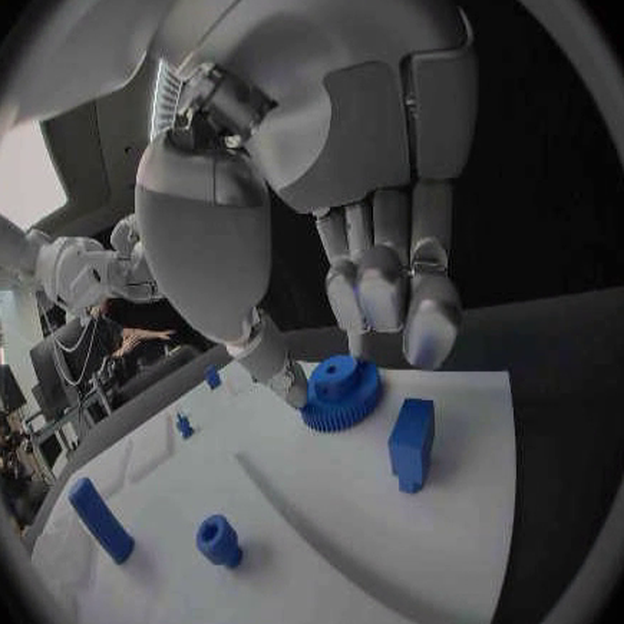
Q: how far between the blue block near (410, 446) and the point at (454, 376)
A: 7.7 cm
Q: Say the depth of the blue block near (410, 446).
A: 5.3 cm
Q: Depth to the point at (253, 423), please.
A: 14.7 cm
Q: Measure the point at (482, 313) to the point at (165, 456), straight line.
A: 33.6 cm
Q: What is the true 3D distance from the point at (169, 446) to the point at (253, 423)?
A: 9.6 cm
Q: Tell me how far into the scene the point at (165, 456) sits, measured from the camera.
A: 13.0 cm
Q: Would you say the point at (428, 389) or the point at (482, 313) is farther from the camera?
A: The point at (482, 313)
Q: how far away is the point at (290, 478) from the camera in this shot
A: 8.9 cm
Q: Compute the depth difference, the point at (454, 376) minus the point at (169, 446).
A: -3.9 cm
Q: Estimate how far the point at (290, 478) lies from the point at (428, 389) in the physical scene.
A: 9.3 cm
